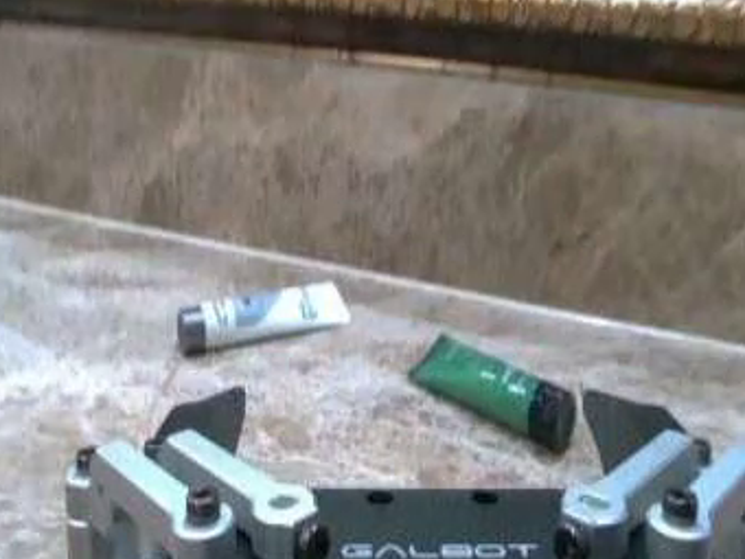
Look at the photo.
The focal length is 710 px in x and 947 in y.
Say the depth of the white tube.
0.450 meters
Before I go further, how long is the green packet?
0.090 meters
